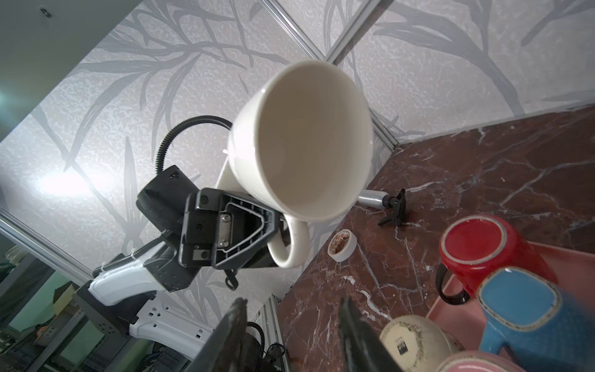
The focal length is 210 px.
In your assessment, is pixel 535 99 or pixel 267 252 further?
pixel 535 99

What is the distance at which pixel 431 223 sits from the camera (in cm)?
44.2

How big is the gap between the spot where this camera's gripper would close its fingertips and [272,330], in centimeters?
65.1

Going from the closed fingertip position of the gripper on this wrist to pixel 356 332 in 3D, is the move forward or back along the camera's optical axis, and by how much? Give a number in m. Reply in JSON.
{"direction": "back", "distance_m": 0.023}

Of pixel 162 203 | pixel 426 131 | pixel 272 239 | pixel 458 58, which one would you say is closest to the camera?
pixel 272 239

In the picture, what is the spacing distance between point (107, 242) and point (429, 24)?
1057mm

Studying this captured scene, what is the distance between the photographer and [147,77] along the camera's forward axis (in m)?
0.676

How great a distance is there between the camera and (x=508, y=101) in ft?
1.526

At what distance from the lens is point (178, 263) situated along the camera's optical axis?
27.4 centimetres

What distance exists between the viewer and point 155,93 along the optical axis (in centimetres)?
68.3

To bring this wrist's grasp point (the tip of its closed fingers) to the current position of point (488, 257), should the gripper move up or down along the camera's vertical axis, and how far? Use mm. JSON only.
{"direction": "down", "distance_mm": 24}

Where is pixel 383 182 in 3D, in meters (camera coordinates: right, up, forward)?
(0.311, 0.015, 0.694)

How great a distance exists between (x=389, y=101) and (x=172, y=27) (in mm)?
753

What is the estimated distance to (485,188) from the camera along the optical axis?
0.399 m

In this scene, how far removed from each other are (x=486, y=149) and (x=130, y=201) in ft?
3.237

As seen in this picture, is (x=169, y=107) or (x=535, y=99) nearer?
(x=535, y=99)

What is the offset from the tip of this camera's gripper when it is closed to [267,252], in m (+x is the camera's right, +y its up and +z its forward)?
(-0.017, 0.000, 0.080)

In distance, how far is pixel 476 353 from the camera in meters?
0.174

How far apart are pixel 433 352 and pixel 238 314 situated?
25.4cm

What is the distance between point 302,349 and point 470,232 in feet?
1.402

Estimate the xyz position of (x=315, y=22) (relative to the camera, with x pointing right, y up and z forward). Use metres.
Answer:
(0.084, 0.494, 0.670)

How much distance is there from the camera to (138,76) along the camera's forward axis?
670mm

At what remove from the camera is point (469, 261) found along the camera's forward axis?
0.251 m

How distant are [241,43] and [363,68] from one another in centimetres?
42.6

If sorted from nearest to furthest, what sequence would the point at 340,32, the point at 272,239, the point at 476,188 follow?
the point at 272,239 < the point at 476,188 < the point at 340,32

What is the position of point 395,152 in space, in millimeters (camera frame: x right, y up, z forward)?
(387, 118, 761)

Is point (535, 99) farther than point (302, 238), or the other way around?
point (535, 99)
